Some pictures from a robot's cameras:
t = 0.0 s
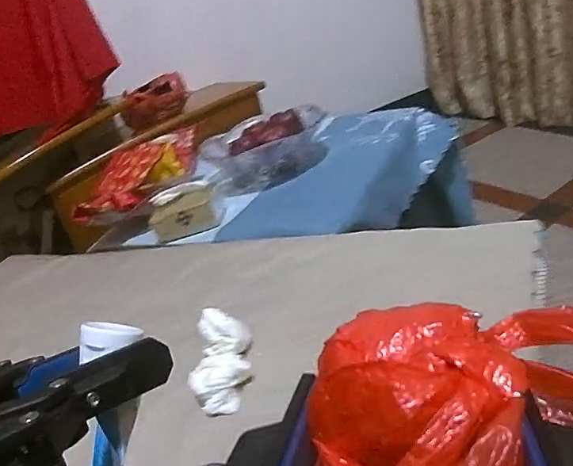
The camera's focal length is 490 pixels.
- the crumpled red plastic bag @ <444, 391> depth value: 103 millimetres
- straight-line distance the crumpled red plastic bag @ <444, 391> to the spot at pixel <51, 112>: 1549 millimetres
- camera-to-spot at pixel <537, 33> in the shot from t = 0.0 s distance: 1883 millimetres
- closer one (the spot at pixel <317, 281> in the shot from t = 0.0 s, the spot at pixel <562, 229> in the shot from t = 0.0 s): the spot at pixel <317, 281> in the shot from t = 0.0 s
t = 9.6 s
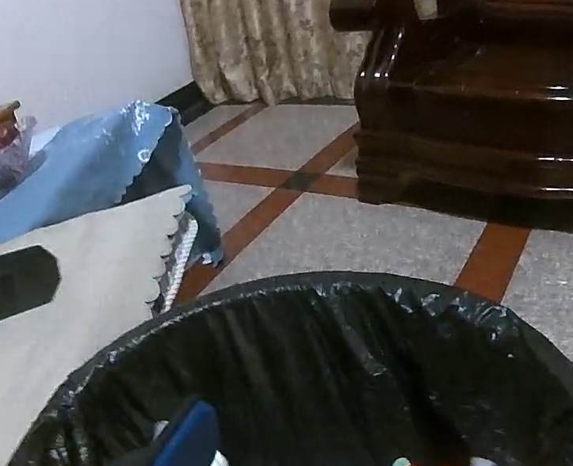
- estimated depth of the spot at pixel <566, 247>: 1006 millimetres
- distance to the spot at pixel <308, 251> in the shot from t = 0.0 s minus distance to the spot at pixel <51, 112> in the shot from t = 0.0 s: -720 millimetres
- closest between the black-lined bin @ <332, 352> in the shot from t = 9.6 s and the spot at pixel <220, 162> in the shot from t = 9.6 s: the black-lined bin @ <332, 352> in the shot from t = 9.6 s
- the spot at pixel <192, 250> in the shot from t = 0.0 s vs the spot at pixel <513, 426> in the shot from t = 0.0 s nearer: the spot at pixel <513, 426> in the shot from t = 0.0 s
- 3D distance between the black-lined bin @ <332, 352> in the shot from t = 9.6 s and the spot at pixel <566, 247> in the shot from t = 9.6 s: 935 millimetres
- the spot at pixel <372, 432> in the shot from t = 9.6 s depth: 302 millimetres
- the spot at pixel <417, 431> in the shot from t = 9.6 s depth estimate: 284 millimetres
